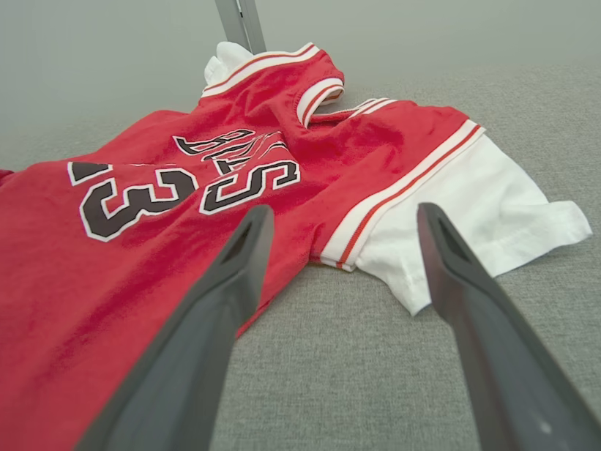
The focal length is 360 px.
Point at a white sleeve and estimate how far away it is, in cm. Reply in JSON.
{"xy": [512, 225], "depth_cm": 20.0}
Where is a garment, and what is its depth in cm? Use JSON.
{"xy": [72, 248], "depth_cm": 23.0}
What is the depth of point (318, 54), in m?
0.406
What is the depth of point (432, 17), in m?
0.677
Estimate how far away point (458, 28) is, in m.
0.684
